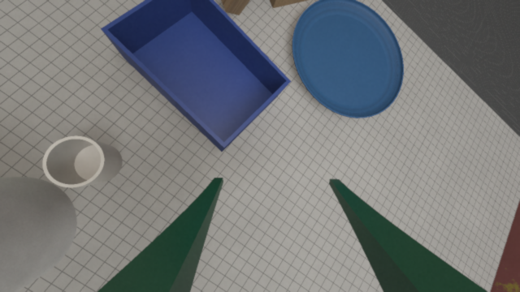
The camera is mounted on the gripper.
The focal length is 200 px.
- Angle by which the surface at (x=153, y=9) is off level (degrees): 90 degrees
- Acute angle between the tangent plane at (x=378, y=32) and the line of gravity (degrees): 75 degrees
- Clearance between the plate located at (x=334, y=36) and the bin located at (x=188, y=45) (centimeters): 2.8 centimetres
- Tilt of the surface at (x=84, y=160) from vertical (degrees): 90 degrees
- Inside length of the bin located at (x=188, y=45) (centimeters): 11.1 centimetres
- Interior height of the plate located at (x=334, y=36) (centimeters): 0.7 centimetres
